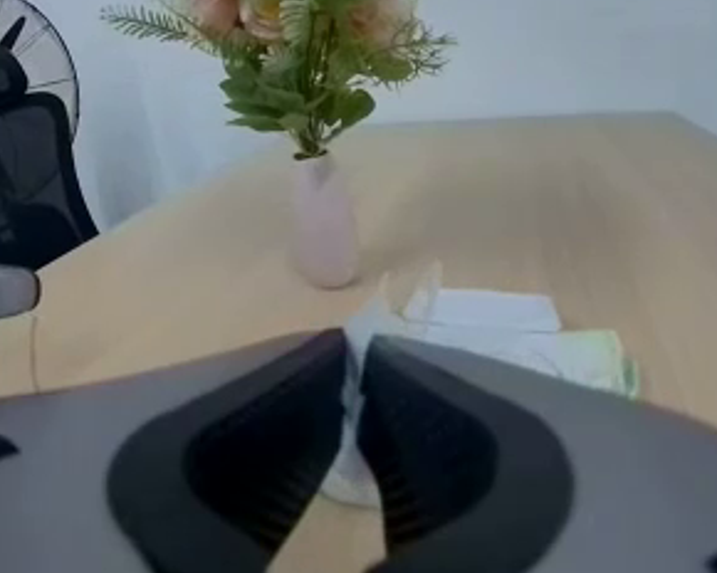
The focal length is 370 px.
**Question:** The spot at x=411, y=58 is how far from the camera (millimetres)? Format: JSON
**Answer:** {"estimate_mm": 195}

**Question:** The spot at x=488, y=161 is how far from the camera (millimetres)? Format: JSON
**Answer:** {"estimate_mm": 548}

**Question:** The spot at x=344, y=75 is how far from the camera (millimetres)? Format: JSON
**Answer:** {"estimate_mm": 205}

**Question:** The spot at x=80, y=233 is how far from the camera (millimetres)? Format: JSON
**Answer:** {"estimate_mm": 874}

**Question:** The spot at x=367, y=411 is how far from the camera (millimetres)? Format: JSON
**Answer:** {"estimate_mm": 115}

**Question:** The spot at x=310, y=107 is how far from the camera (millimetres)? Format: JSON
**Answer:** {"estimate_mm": 230}

